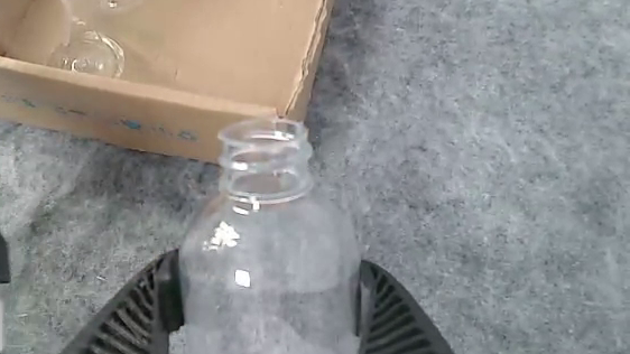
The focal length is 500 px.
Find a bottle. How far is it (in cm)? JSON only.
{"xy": [269, 253], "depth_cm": 11.8}
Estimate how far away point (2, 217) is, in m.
0.228
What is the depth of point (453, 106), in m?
0.227
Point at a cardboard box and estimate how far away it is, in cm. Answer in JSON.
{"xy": [222, 48], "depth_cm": 25.0}
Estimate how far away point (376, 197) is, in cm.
21.5
